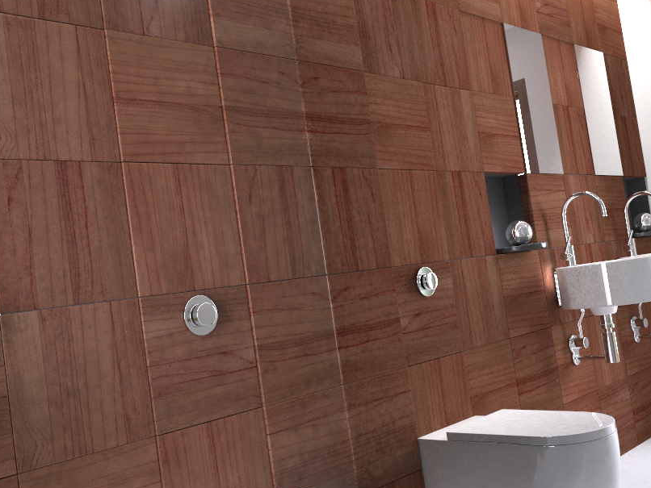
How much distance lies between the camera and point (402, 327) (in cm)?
188

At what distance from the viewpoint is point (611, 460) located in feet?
4.95

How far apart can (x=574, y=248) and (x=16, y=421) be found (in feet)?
3.95

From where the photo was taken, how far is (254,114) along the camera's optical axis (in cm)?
195

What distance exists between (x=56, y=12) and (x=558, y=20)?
3.60ft

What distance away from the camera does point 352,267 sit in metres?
1.99

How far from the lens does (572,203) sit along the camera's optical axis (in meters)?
1.54

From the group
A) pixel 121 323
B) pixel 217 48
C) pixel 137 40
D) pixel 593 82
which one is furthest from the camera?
pixel 217 48

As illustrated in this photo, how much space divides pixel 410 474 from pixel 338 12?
126 cm

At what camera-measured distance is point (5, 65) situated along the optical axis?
1.49 metres

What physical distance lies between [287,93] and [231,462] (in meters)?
1.03

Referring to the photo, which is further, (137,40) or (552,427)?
(137,40)

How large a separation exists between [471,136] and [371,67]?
370 mm

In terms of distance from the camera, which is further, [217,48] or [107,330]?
[217,48]

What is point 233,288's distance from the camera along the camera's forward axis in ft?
5.99

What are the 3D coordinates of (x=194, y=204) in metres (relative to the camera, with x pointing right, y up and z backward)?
(-0.33, 0.10, -1.78)

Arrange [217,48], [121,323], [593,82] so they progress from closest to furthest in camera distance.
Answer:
[593,82] → [121,323] → [217,48]

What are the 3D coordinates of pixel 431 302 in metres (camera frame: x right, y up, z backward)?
(0.27, -0.15, -1.81)

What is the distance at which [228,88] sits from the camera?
6.23 ft

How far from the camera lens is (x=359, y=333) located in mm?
1988

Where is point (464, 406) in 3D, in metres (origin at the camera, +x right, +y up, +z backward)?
(0.34, -0.40, -1.76)

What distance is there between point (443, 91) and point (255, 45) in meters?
0.57
